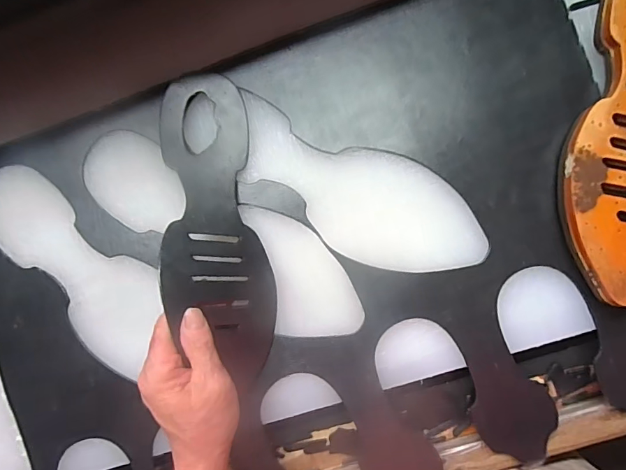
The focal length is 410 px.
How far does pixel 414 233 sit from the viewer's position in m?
0.362

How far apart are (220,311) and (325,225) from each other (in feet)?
0.388

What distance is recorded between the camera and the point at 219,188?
0.364 meters

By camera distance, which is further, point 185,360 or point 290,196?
point 290,196

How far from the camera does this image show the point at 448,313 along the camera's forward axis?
354 millimetres

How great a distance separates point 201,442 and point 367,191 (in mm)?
246

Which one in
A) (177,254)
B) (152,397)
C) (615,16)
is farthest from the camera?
(615,16)

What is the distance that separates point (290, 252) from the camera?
36.5 cm

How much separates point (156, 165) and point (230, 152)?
0.073 m

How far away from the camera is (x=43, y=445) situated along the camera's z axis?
1.167ft

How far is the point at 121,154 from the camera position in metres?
0.389

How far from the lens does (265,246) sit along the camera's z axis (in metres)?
0.364

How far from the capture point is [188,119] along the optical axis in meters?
0.376

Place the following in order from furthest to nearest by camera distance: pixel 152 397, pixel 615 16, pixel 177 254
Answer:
pixel 615 16, pixel 177 254, pixel 152 397

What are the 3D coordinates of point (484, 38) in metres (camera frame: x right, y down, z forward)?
(0.152, -0.172, 0.383)

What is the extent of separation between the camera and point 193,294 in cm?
31.9

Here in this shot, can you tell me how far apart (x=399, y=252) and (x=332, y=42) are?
0.653 ft

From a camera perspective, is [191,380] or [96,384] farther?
[96,384]

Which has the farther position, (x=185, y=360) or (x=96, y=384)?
(x=96, y=384)

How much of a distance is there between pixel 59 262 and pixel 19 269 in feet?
0.127

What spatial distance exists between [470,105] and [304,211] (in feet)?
0.570

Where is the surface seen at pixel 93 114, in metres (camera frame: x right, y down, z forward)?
(-0.206, -0.111, 0.392)

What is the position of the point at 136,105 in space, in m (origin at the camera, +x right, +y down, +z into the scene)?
(-0.166, -0.120, 0.394)
